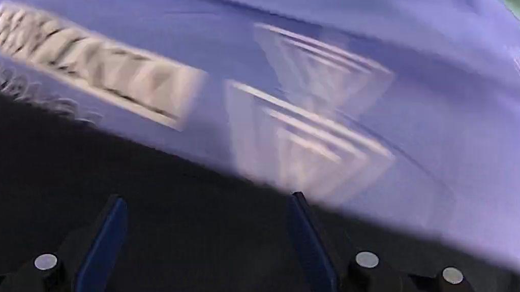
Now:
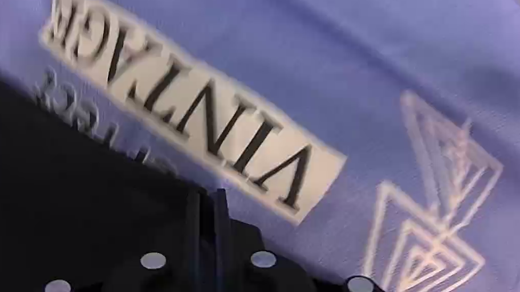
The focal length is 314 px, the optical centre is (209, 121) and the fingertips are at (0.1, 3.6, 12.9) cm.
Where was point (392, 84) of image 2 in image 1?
[246, 17]
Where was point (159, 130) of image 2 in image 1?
[66, 79]
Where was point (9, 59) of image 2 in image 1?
out of view
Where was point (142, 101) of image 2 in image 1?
[55, 63]
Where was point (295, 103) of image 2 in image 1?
[162, 44]
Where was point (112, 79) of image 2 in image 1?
[35, 55]
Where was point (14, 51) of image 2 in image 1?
out of view
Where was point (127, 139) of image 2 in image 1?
[47, 93]
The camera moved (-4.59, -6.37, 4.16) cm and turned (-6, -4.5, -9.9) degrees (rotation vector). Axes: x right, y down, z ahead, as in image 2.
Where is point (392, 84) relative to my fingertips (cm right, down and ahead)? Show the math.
Match in image 1: (246, 17)
Lens distortion: too large to triangulate
Depth by eye ~ 15.3 cm
Right of the camera ~ 10.2 cm
Down from the camera ~ -2.1 cm
From the fingertips = (right, down, depth) - fingertips = (10.2, -2.1, 15.3) - (0.1, 3.6, 12.9) = (10.1, -5.7, 2.4) cm
If I closed now, would that point be between the fingertips? no
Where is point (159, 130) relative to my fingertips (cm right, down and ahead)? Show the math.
Match in image 1: (66, 79)
Lens distortion: large, but it has little effect on this depth
Corrected for the turn = (66, 79) rotated by (6, 4.5, 9.9) degrees = (104, 25)
Shift in y = 25 - 130 = -105 px
Pixels from centre = 25 - 121 = -96 px
Depth = (focal length * move down - pixels from centre * move ahead) / shift = (314 * (-6.37) - (-96) * 4.16) / (-105) = (-2000.18 - (-399.36)) / (-105) = -1600.82 / (-105) = 15.2 cm
Right of the camera = (x - centre x) * depth / focal length = (159 - 209) * 15.2 / 314 = -2.4 cm
Down from the camera = (y - centre y) * depth / focal length = (130 - 121) * 15.2 / 314 = 0.4 cm
From the fingertips = (right, down, depth) - fingertips = (-2.4, 0.4, 15.2) - (0.1, 3.6, 12.9) = (-2.5, -3.2, 2.3) cm
If I closed now, would that point be between the fingertips? no
